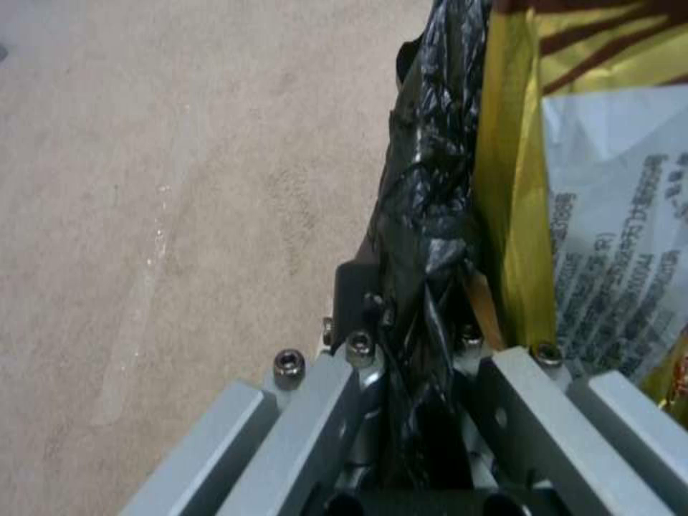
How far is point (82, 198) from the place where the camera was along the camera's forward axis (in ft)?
2.359

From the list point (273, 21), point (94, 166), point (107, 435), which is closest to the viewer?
point (107, 435)

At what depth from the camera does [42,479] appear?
0.477 metres

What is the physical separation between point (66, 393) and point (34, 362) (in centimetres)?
9.1

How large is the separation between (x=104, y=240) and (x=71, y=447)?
288mm

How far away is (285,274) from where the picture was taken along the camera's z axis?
55.2 cm

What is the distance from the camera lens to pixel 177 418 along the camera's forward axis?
19.12 inches

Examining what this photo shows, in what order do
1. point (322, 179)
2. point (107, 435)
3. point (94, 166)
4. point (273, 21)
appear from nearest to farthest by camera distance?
point (107, 435) < point (322, 179) < point (94, 166) < point (273, 21)

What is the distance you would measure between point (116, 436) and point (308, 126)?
0.504 m

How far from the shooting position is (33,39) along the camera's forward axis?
1.115 m

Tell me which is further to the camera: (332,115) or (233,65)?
(233,65)

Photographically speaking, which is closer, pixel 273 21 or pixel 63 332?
pixel 63 332

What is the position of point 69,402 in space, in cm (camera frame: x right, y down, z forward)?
(-41.0, 16.0, 52.2)

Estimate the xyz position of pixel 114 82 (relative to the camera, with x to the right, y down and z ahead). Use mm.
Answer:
(-597, -351, 909)

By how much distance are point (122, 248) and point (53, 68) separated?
0.692m

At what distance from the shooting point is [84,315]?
587 millimetres

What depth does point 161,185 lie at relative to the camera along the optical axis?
2.280ft

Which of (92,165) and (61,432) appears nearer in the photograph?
(61,432)

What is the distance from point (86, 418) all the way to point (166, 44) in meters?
0.768

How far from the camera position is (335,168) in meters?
0.634

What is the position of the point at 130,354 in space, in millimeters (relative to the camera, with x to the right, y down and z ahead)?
(-330, 109, 541)

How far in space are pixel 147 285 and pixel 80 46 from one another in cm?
81.7

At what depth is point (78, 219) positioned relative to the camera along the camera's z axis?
2.271 feet
